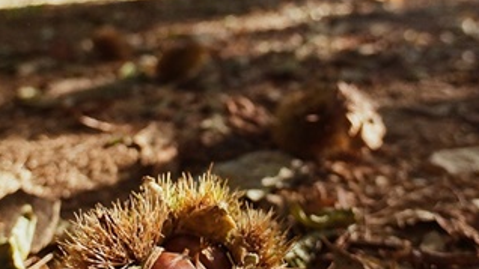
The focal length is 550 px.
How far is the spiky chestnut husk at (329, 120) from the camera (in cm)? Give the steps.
Endpoints: (272, 127), (386, 128)
Actual size ~ 6.2 cm
Size in pixels = sqrt((386 - 272)**2 + (128 - 127)**2) = 114 px
Distance = focal length * actual size / size in pixels = 550 * 6.2 / 114 = 29.9 cm
